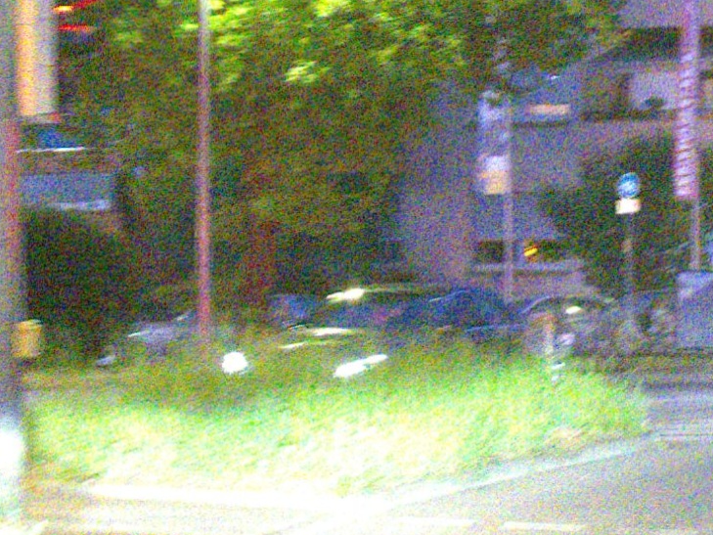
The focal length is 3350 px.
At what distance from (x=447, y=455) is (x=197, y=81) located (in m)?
20.1

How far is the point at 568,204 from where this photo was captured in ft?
242

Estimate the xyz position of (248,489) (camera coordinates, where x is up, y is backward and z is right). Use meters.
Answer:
(-1.35, -20.56, -0.66)

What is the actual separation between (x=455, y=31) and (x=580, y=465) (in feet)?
62.5

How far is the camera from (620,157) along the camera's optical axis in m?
65.5

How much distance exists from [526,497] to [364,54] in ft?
68.2

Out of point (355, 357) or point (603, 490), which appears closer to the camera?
point (603, 490)

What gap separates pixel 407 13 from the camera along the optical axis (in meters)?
41.9

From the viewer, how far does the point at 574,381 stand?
1055 inches

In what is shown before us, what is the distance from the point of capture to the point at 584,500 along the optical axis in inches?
838

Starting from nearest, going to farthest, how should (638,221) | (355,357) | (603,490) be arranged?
(603,490)
(355,357)
(638,221)

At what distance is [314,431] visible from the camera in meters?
21.4

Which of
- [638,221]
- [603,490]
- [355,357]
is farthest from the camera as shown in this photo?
[638,221]

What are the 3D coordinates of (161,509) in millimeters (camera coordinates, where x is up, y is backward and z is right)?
(-1343, -18734, -1086)

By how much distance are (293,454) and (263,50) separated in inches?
842

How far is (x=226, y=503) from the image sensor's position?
19.5 meters

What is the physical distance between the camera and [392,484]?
2111 centimetres

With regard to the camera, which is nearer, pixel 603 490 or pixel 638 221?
pixel 603 490

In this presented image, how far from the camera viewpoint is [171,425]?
21.8 metres

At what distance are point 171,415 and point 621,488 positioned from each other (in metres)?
3.09

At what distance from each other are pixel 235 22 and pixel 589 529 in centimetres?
2277

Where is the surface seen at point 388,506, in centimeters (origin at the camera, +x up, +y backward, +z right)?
(-145, -2052, 20)
